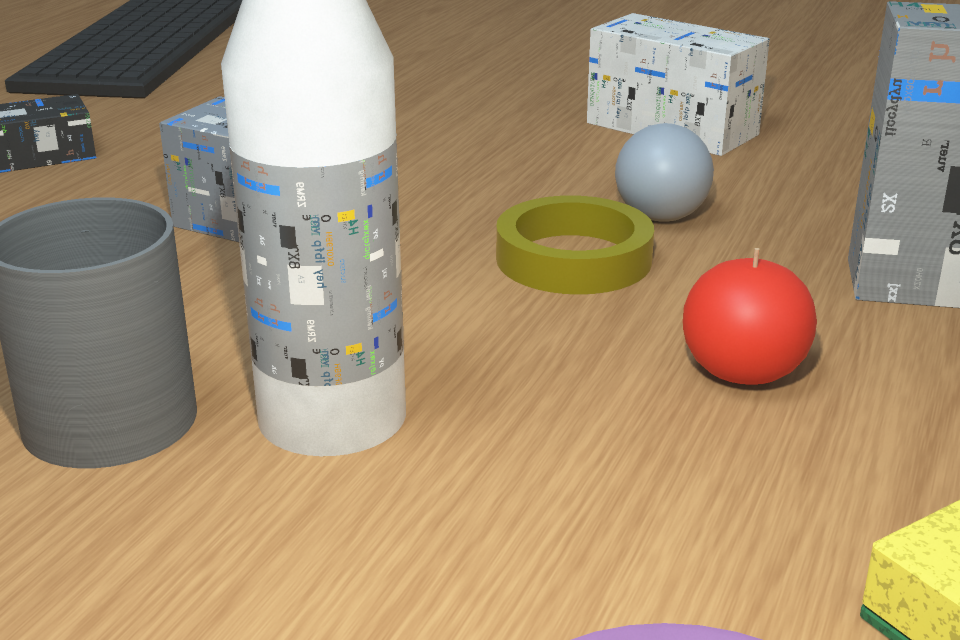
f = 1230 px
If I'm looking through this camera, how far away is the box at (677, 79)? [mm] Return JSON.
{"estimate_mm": 963}

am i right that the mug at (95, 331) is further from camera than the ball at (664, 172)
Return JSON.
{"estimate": false}

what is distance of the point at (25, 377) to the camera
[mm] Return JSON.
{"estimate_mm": 576}

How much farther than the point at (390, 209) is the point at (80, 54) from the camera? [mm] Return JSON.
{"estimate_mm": 593}

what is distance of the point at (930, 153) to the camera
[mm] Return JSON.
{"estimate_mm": 697}

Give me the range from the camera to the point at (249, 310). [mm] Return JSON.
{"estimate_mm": 586}

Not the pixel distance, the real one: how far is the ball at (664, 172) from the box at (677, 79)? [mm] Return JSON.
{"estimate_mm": 181}

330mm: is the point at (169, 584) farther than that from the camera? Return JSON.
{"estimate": true}

